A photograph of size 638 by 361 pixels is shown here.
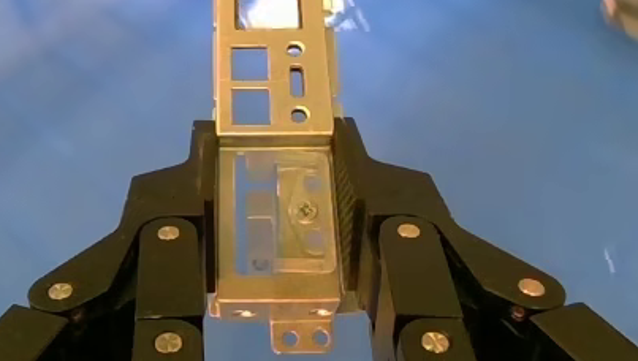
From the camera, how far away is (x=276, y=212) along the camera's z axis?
0.15 meters

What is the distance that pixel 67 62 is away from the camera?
286 mm

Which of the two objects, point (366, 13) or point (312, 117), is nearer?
point (312, 117)

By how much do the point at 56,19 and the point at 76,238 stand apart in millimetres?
110

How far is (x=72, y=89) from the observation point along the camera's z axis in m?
0.28

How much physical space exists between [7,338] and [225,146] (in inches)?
2.91

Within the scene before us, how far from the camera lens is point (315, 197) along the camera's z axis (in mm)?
154

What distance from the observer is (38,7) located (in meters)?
0.29

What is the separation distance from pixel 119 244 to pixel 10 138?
175 millimetres

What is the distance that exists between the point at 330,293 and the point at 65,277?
2.24 inches

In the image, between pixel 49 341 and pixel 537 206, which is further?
pixel 537 206

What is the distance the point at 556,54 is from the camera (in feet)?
0.98

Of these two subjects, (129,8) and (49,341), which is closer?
(49,341)

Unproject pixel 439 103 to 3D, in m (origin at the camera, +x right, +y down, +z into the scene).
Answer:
(0.047, -0.031, 0.282)

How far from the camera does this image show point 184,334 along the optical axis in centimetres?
9.7

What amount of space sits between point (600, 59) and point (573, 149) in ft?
0.16

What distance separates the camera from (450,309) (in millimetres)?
105

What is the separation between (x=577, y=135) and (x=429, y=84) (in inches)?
2.31

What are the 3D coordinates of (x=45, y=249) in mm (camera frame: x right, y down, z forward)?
(-100, 25, 242)

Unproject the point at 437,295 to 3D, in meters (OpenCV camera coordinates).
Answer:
(0.017, 0.017, 0.108)

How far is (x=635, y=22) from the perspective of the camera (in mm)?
302

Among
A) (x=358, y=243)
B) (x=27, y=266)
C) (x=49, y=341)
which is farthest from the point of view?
(x=27, y=266)

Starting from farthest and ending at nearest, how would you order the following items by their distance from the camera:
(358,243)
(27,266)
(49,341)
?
(27,266) > (358,243) > (49,341)
